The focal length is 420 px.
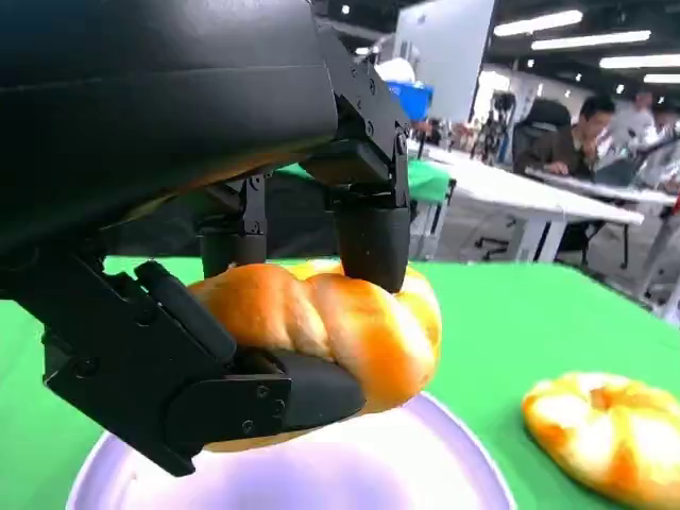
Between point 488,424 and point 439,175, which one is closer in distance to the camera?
point 488,424

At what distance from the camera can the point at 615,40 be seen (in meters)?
4.689

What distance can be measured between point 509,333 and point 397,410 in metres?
0.206

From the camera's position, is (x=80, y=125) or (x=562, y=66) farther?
(x=562, y=66)

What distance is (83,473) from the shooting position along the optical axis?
173mm

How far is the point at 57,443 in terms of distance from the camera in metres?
0.219

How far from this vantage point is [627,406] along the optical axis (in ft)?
0.862

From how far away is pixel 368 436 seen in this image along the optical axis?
0.252 m

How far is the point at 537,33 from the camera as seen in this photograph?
184.88 inches

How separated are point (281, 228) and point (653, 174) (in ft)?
7.230

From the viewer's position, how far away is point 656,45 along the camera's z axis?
460.5cm

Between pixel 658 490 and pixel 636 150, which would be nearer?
pixel 658 490

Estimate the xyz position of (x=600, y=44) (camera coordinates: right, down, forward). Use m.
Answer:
(2.916, -2.442, 4.728)

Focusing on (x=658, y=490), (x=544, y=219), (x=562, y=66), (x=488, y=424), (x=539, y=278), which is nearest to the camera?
(x=658, y=490)

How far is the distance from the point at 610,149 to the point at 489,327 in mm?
2144

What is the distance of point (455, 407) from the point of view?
0.984 ft

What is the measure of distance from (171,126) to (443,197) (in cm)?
88.7

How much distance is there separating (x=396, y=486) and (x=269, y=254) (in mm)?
649

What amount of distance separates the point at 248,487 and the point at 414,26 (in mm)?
1492

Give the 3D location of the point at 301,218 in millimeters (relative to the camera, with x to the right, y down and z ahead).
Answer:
(-88, -76, 827)

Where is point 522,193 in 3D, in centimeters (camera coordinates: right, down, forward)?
(47.5, -17.0, 112.4)

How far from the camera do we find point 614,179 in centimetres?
218.9

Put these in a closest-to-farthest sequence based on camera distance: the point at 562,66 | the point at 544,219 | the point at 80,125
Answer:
the point at 80,125
the point at 544,219
the point at 562,66
